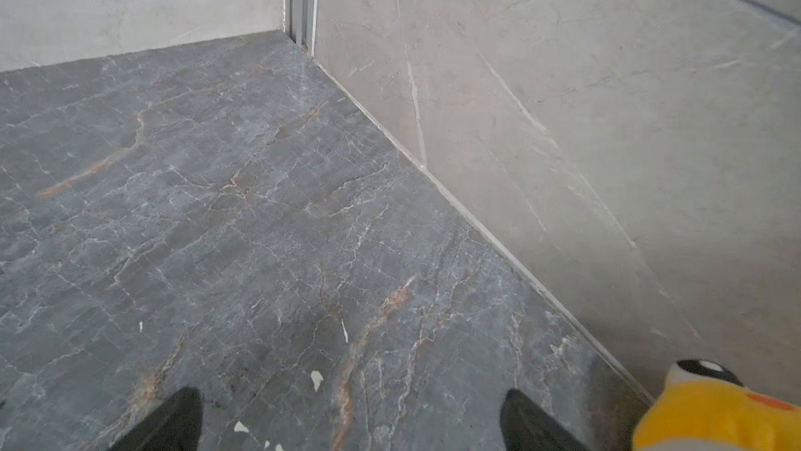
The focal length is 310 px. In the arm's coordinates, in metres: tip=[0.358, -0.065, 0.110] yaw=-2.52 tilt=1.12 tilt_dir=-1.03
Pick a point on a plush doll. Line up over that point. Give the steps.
Plush doll: pixel (720, 440)
Where the gripper would land: (328, 436)
Offset right in the picture ≈ 0.193 m
Offset up in the picture ≈ -0.002 m
Picture right, in the arm's axes = (cos(yaw), sin(yaw)) = (cos(-2.52), sin(-2.52)) = (-0.813, -0.582)
Picture up, in the arm's axes = (-sin(yaw), cos(yaw)) = (0.582, -0.813)
Move = offset right · picture right + offset up · picture up = 0.193 · (-0.813, -0.582) + (-0.002) · (0.582, -0.813) = (-0.158, -0.111) m
Goal = tip + move = (0.358, -0.065) + (-0.158, -0.111) = (0.200, -0.176) m
Distance to move = √((-0.158)² + (-0.111)²) = 0.193 m
Lined up already (within 0.02 m)? 0.193 ≥ 0.02, so no
